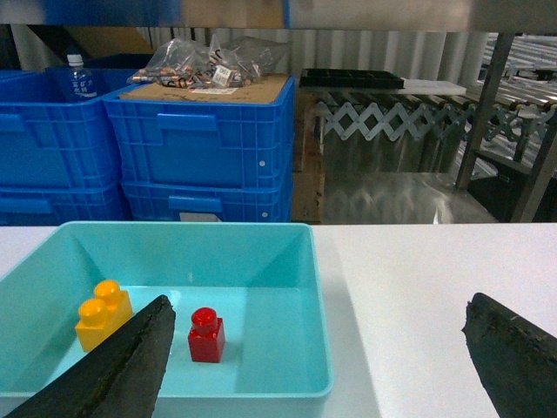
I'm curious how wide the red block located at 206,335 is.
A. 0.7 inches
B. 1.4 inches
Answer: B
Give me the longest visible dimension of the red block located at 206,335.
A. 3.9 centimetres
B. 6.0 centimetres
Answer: B
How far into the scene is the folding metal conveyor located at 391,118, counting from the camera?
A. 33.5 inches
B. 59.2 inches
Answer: B
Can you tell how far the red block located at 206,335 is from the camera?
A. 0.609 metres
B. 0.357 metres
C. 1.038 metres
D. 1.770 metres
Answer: B
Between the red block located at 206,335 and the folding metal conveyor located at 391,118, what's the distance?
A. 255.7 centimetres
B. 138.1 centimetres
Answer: B
